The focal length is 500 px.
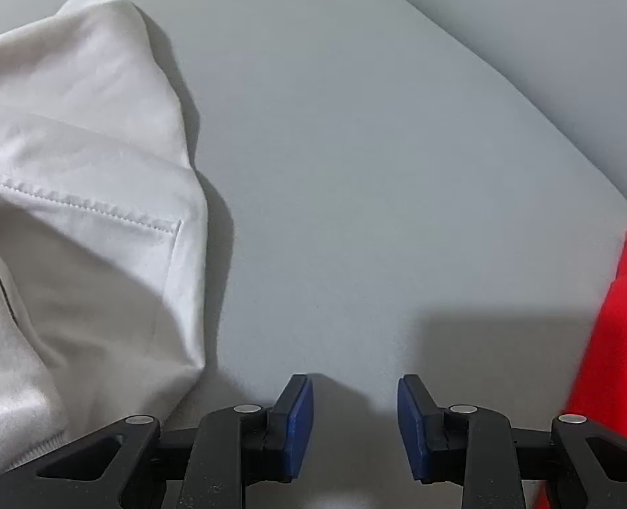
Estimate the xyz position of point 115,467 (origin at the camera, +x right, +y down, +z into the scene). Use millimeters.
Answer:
(-35, 36, 75)

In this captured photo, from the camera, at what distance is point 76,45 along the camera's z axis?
17.0 cm

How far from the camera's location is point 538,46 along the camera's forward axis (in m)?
0.290

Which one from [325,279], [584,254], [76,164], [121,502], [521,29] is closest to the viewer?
[121,502]

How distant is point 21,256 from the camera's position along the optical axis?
153mm

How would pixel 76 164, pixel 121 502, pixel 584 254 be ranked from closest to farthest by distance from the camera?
1. pixel 121 502
2. pixel 76 164
3. pixel 584 254

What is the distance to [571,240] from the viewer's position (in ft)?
0.811

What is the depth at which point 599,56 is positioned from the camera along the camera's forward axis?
0.887 ft

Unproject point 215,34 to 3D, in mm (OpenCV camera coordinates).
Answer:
(-53, -116, 239)

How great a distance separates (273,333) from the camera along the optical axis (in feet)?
0.579

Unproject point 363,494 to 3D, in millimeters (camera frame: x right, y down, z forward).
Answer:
(17, 84, 158)

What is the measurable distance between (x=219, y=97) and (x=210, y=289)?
0.315 feet

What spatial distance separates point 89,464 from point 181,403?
0.077 meters

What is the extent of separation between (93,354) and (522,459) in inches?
5.07

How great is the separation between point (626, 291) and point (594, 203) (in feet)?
0.226

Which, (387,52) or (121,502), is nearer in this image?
(121,502)

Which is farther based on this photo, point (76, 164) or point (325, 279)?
point (325, 279)

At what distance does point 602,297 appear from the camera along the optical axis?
237 millimetres

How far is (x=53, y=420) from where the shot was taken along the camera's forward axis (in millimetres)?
93

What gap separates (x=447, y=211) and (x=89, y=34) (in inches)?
7.05

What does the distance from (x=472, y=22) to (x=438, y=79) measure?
0.250 feet

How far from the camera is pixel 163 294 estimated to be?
0.165 meters

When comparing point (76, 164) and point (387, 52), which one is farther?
point (387, 52)
